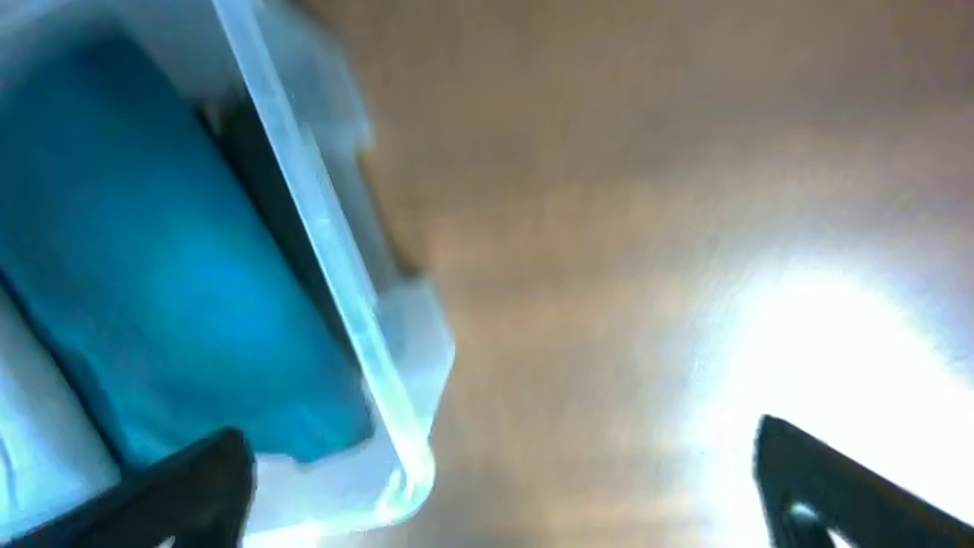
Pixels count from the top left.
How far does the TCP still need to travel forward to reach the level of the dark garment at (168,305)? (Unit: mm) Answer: approx. 144 millimeters
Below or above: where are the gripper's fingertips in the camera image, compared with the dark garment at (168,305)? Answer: below
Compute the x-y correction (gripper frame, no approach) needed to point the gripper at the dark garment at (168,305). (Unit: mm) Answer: 159 millimeters to the left / 46 millimeters down
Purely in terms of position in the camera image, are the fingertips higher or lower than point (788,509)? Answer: higher
